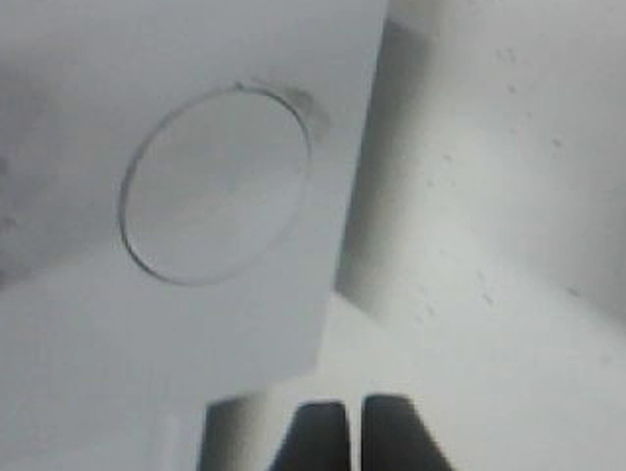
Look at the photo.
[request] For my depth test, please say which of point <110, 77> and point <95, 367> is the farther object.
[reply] point <95, 367>
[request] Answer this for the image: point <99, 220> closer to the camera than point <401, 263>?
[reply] Yes.
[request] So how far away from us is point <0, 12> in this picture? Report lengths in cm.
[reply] 12.5
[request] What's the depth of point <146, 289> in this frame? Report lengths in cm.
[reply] 15.9
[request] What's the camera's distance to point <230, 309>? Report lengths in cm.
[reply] 17.3
